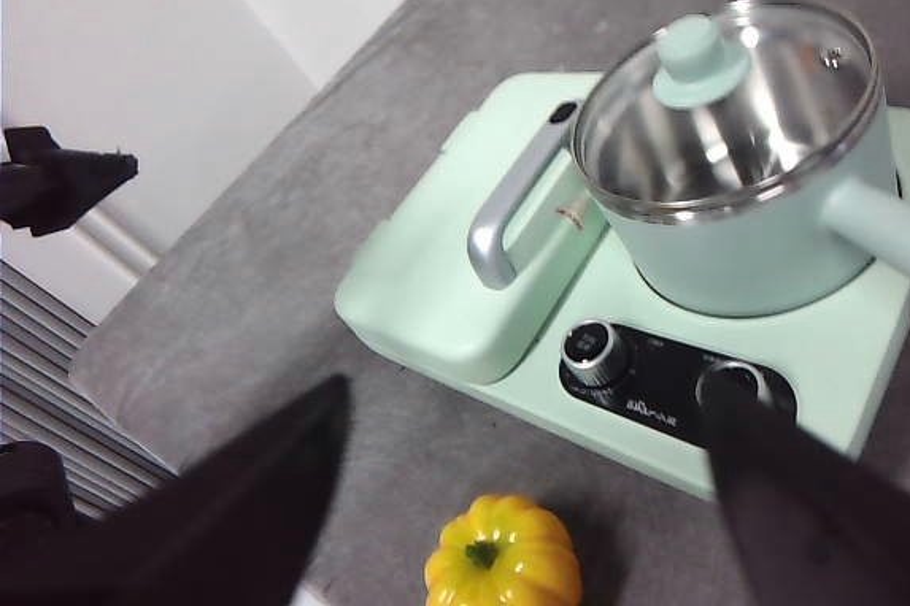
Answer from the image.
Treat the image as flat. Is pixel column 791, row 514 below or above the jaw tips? below
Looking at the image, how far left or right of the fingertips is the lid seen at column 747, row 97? 4.4 inches to the right
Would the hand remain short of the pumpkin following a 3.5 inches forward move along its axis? yep
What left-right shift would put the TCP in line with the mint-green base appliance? 2.9 inches to the left
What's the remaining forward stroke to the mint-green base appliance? 12.6 inches
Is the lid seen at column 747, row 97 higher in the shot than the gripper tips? yep
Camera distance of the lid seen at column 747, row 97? 14.0 inches
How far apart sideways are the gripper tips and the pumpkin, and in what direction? 0.4 inches to the left
